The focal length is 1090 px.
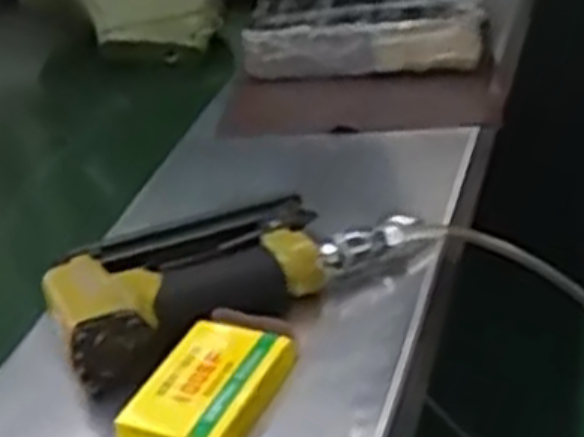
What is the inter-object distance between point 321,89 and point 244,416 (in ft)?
1.623

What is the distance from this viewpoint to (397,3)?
103.5 centimetres

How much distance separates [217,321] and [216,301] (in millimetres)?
16

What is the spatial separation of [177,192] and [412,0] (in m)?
0.282

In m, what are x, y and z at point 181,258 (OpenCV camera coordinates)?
(-0.074, 0.027, 0.731)

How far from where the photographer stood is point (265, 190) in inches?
37.92

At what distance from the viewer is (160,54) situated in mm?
1232

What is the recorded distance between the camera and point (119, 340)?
0.630 m

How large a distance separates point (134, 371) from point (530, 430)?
89.7 centimetres

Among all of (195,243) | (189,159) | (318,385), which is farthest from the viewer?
(189,159)

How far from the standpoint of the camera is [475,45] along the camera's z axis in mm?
981

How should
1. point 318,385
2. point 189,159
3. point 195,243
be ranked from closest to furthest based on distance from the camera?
point 318,385 → point 195,243 → point 189,159

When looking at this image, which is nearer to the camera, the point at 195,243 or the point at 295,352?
the point at 295,352

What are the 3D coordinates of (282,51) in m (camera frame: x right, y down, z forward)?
(-0.009, -0.153, 1.022)

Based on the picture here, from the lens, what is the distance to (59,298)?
663mm

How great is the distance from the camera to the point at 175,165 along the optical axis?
959 millimetres

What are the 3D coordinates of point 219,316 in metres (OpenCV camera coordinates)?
(-0.044, 0.059, 0.658)

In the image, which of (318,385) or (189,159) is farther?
(189,159)

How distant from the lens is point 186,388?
60.5 cm

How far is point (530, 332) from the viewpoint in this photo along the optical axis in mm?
1379

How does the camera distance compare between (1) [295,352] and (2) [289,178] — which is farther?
(2) [289,178]

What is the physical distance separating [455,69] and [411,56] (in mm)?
42

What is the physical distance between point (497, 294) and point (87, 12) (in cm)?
59.4
